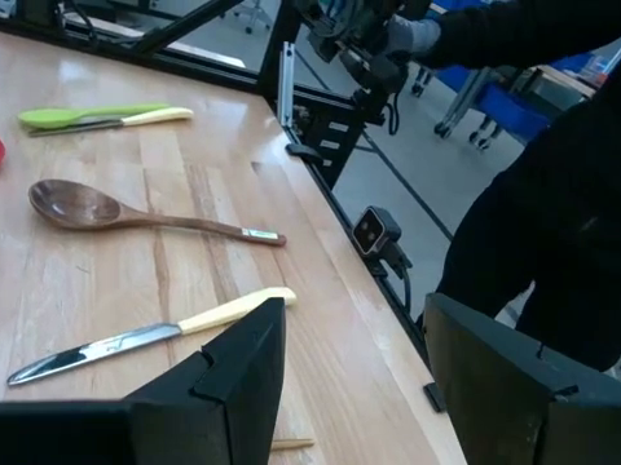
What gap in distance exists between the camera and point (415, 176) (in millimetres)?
3006

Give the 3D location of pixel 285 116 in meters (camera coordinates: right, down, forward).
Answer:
(-0.042, -0.195, 0.709)

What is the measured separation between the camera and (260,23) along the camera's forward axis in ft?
12.893

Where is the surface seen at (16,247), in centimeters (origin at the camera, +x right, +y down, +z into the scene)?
(-22.5, 1.1, 31.7)

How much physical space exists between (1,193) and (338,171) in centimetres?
66.9

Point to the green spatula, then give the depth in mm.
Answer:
(56, 118), 443 mm

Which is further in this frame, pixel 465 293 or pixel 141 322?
pixel 465 293

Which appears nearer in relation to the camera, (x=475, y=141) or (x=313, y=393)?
(x=313, y=393)

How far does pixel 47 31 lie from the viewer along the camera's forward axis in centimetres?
60.1

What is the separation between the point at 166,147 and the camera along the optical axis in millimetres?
509

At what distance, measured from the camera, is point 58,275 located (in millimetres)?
313

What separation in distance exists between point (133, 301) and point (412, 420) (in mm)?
239

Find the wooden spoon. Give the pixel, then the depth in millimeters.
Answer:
(135,216), 381 millimeters

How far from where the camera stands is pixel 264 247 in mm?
432

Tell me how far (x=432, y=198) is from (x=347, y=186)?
0.691m

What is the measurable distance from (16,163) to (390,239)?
1.241ft

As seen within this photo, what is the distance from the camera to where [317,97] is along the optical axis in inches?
32.46

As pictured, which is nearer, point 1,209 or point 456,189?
point 1,209

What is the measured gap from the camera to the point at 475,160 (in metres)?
3.839

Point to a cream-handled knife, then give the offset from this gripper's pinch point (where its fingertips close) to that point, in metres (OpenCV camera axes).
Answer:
(149, 337), offset (-0.126, 0.055, 0.189)
